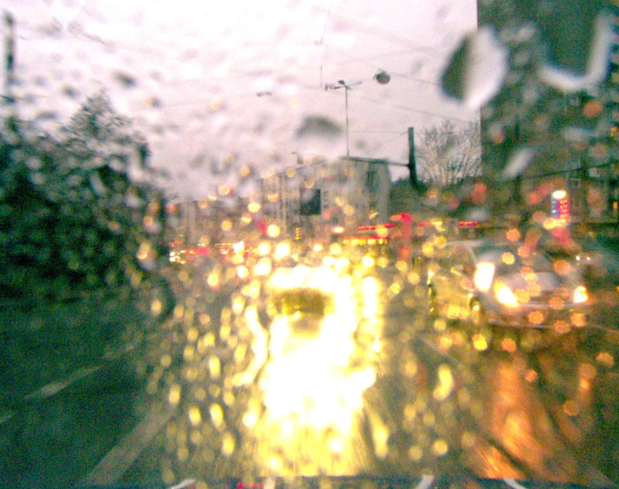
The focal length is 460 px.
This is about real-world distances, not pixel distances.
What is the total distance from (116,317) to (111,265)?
32.3 feet

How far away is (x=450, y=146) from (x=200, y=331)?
52.0m

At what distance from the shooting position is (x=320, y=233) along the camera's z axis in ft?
147

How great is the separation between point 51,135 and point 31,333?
42.9 feet

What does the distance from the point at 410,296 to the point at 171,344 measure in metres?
19.9

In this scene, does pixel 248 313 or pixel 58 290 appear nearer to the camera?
pixel 248 313

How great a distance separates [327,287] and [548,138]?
63.2 m

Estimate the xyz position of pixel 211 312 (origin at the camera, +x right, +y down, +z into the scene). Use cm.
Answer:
(-258, 177, 1178)

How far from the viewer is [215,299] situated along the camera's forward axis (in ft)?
49.3

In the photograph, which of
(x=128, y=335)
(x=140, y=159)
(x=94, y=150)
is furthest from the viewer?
(x=140, y=159)

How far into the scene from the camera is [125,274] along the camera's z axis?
21395mm

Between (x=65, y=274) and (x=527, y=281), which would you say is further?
(x=65, y=274)

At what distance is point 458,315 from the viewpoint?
882cm

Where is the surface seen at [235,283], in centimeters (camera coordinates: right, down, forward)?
(-363, 186, 2175)

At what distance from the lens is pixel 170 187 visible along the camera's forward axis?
2380 cm

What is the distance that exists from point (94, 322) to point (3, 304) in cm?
585

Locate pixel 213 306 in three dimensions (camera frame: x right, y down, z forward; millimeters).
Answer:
(-2853, 1805, 13312)

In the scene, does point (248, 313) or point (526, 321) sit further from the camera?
point (248, 313)

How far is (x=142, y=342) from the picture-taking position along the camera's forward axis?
8.12m

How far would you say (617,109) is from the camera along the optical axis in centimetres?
7048

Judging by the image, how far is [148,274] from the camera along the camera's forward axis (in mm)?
25215

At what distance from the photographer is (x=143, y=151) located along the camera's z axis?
19609mm

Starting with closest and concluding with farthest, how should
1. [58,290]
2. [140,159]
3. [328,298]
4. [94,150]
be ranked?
[328,298]
[58,290]
[94,150]
[140,159]
